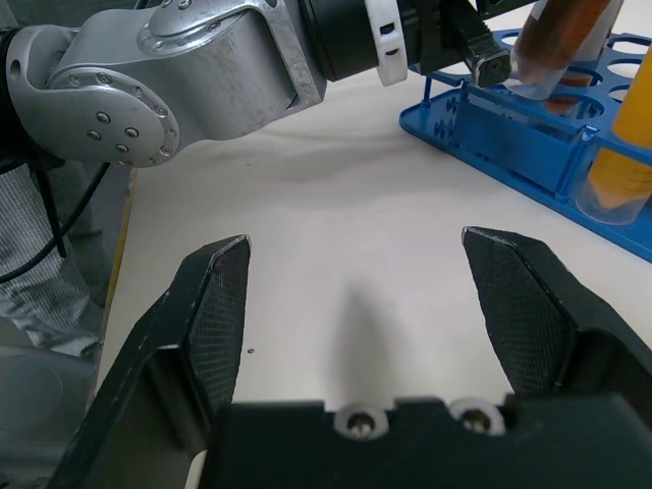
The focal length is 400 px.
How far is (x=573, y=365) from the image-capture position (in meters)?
0.064

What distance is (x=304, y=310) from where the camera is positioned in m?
0.162

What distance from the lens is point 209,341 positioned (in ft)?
0.227

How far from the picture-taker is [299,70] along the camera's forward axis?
6.18 inches

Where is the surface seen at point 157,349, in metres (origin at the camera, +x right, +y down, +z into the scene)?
(-0.025, 0.016, 0.060)

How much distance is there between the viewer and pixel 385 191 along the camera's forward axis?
0.215 meters

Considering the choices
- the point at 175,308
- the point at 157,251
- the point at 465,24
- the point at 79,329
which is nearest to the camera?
the point at 175,308

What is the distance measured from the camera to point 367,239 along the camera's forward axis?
18.8 centimetres

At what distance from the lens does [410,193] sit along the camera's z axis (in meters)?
0.212

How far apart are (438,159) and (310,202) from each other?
82mm

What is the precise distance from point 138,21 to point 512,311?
171mm

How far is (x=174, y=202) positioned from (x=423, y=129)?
15.3cm

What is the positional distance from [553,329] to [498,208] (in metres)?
0.147

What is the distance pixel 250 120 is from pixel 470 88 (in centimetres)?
12.1

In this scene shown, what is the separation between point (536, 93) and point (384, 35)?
0.301ft

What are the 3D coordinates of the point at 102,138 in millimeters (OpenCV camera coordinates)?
(-94, -45, 170)

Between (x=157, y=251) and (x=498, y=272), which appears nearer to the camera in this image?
(x=498, y=272)

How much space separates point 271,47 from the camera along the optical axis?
0.496 ft

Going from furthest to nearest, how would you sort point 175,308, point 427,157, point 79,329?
1. point 79,329
2. point 427,157
3. point 175,308

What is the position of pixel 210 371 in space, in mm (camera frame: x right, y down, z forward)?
(-19, 22, 68)

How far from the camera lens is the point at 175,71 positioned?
146 mm

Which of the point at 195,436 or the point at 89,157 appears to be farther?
the point at 89,157

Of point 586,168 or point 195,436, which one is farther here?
point 586,168
